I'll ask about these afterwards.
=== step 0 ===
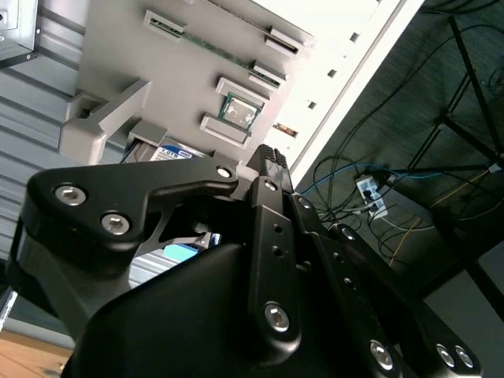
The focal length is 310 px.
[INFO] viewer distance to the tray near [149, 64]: 330 mm
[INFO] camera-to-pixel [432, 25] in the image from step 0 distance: 1028 mm
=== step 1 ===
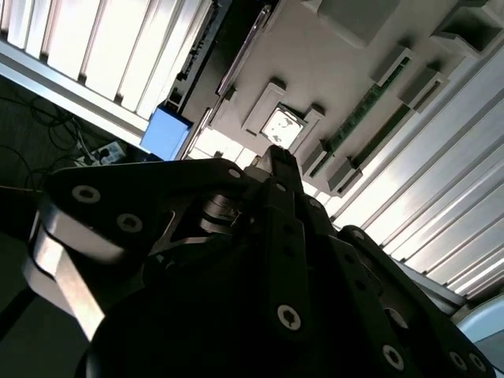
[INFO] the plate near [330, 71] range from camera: 287 mm
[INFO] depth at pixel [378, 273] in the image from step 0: 107 mm
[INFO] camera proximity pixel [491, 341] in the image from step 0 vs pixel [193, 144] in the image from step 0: pixel [193, 144] in the image from step 0
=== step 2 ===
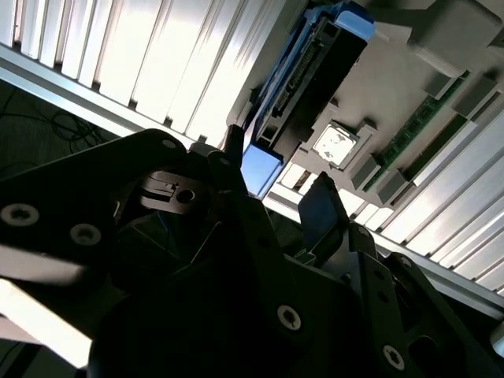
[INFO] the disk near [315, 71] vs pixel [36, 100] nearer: the disk near [315, 71]
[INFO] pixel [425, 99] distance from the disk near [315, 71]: 196 mm
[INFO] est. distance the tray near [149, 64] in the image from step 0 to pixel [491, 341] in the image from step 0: 1653 mm
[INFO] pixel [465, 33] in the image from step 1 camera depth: 254 mm
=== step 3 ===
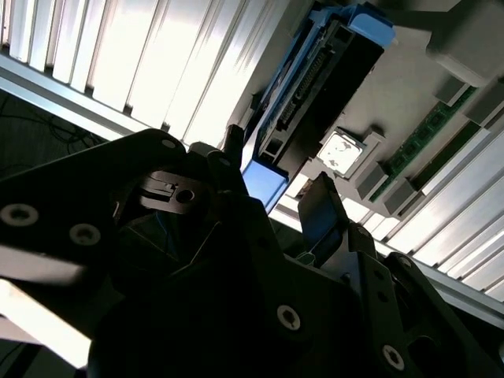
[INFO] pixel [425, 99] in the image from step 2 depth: 288 mm
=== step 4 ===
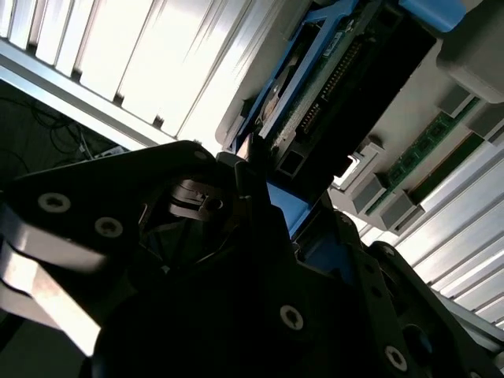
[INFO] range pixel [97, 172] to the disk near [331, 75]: 88 mm
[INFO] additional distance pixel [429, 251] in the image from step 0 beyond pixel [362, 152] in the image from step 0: 250 mm
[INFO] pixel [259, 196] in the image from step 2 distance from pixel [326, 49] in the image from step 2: 82 mm
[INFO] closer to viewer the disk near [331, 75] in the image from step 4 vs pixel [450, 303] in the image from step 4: the disk near [331, 75] in the image from step 4
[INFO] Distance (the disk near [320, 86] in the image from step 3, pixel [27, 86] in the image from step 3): 301 mm
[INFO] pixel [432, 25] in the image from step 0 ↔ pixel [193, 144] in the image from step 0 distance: 1057 mm
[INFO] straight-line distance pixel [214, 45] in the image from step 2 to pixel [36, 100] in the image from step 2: 1217 mm
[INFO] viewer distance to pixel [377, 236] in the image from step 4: 339 mm
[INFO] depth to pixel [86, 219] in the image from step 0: 68 mm
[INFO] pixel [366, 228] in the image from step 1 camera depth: 386 mm
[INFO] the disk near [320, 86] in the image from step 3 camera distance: 131 mm
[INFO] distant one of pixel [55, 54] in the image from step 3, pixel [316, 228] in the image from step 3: pixel [55, 54] in the image from step 3
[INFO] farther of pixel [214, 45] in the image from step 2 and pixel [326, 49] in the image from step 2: pixel [214, 45] in the image from step 2
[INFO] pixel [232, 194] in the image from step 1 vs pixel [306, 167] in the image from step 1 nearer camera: pixel [232, 194] in the image from step 1
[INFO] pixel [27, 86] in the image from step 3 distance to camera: 297 mm
